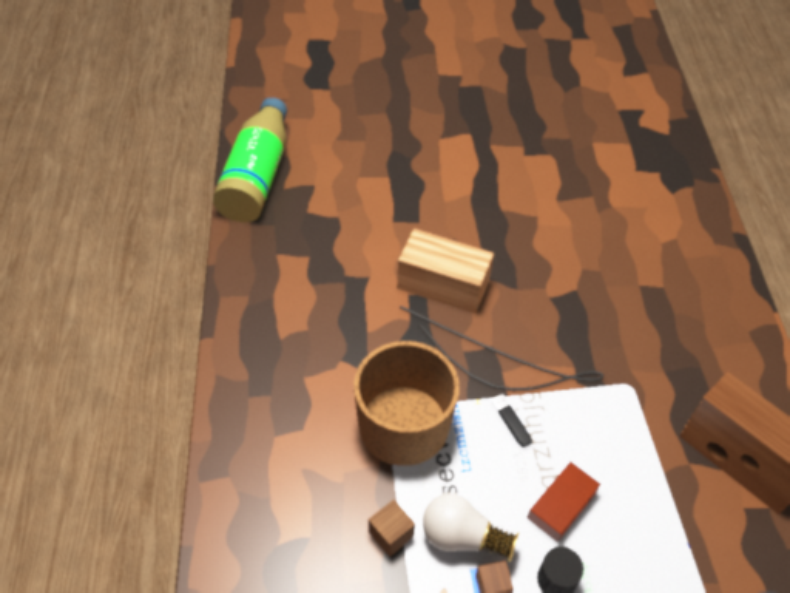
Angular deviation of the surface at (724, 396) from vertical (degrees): 90°
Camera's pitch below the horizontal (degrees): 53°
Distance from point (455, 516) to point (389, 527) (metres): 0.055 m
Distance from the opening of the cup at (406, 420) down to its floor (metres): 0.066 m
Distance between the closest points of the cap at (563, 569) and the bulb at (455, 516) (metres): 0.023 m
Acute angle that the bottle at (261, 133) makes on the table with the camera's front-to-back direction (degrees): 8°
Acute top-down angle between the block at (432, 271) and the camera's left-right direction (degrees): 21°
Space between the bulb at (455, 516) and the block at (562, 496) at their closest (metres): 0.024 m
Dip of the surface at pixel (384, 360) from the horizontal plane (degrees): 88°
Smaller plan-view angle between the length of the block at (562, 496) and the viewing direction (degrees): 39°
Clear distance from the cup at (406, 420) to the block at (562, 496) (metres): 0.092 m
